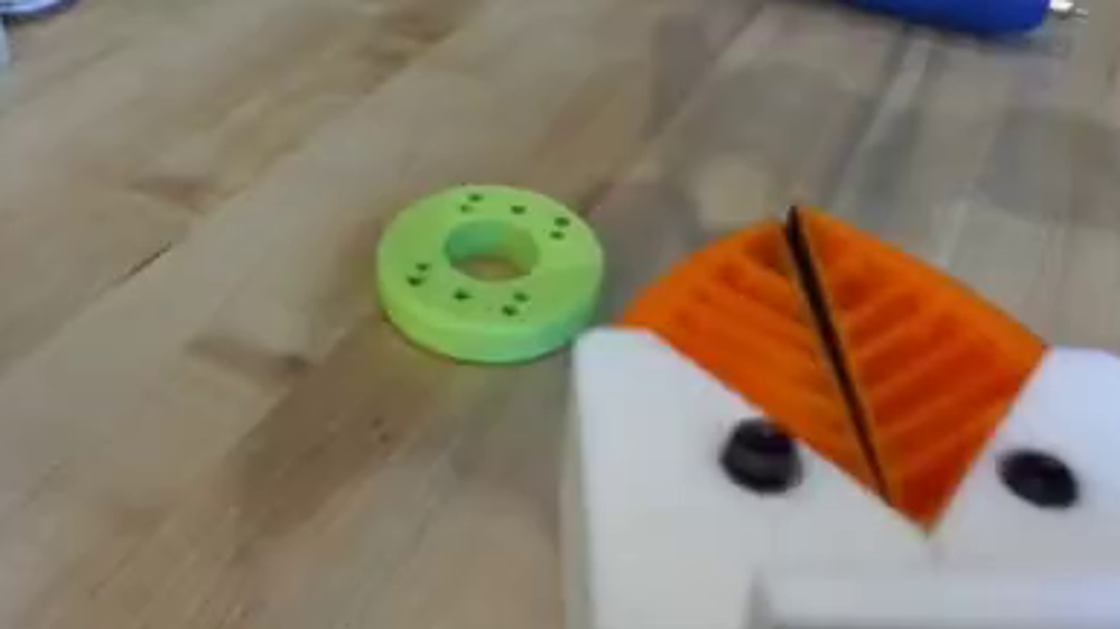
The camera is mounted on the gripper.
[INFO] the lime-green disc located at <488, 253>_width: 85mm
